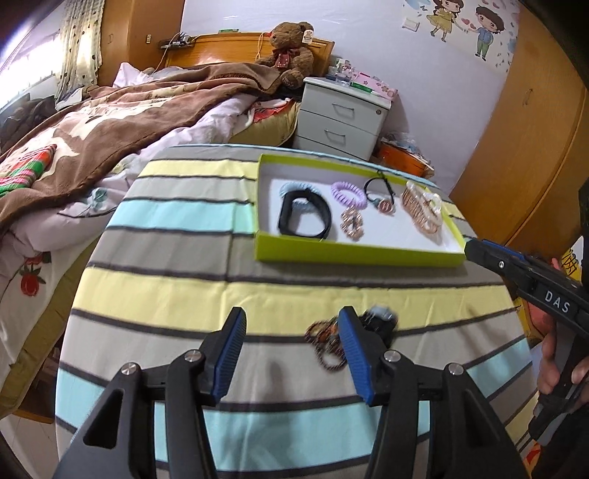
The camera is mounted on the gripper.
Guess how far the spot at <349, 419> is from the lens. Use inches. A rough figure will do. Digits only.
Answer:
5
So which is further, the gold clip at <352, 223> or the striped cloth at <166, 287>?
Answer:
gold clip
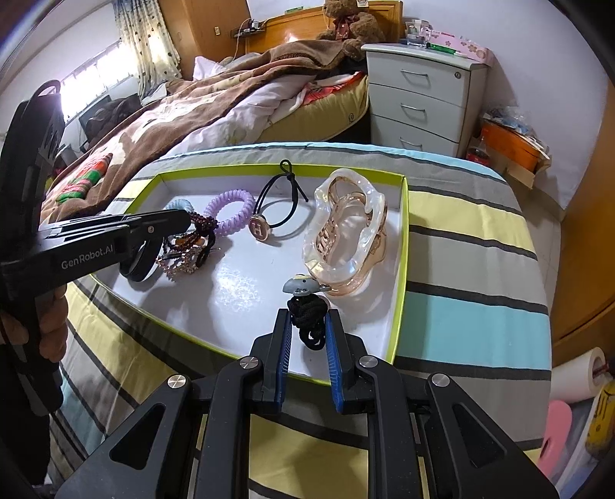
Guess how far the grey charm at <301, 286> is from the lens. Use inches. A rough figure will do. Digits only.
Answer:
5
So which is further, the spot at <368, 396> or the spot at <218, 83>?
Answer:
spot at <218, 83>
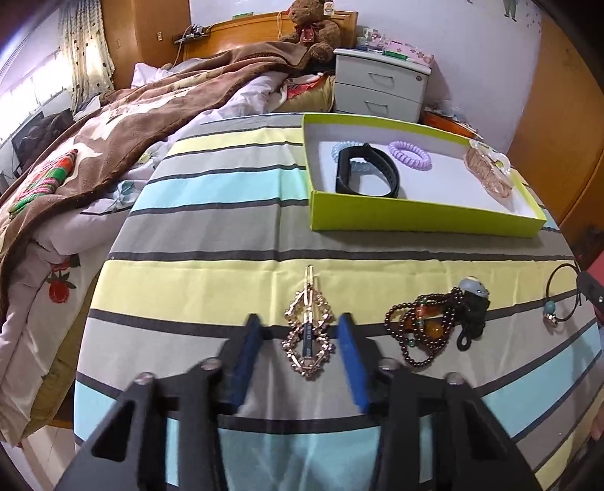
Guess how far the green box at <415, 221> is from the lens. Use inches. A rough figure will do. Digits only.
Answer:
6
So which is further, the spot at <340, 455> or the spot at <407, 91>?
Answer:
spot at <407, 91>
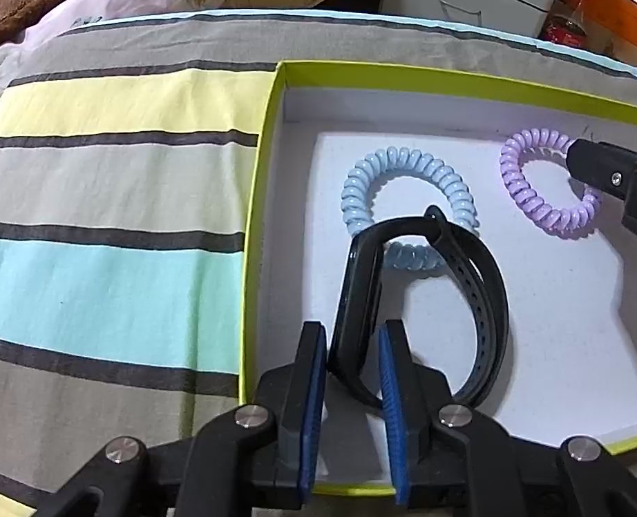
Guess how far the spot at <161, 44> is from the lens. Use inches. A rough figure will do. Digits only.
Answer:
8
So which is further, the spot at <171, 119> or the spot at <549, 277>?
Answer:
spot at <171, 119>
